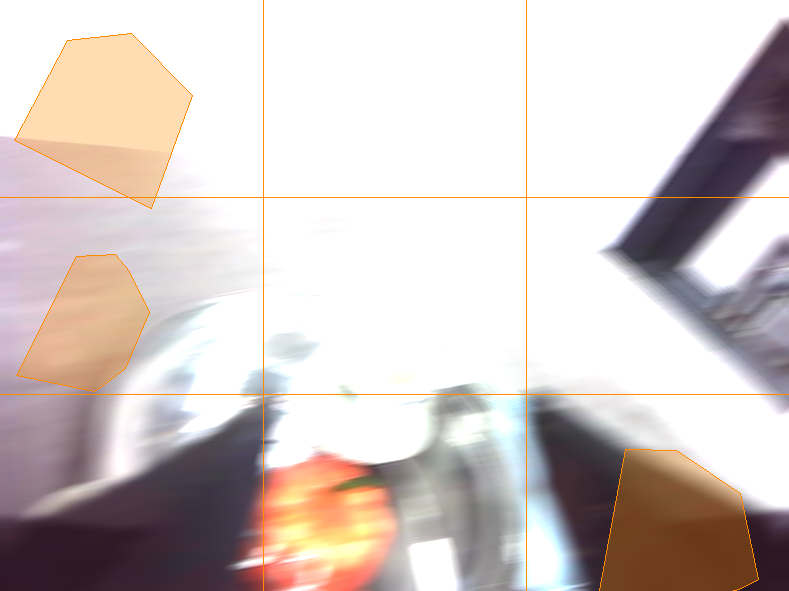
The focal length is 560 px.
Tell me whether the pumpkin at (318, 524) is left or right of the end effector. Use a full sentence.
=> The pumpkin at (318, 524) lies to the gripper's left.
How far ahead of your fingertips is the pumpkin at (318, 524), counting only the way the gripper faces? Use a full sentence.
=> Ignoring sideways offset, the pumpkin at (318, 524) is ahead of the fingertips along the approach axis by 10.6 cm.
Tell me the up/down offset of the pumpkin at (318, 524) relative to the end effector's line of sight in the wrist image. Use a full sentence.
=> In the gripper's frame, the pumpkin at (318, 524)'s up/down displacement from the approach line is 13.1 cm down.
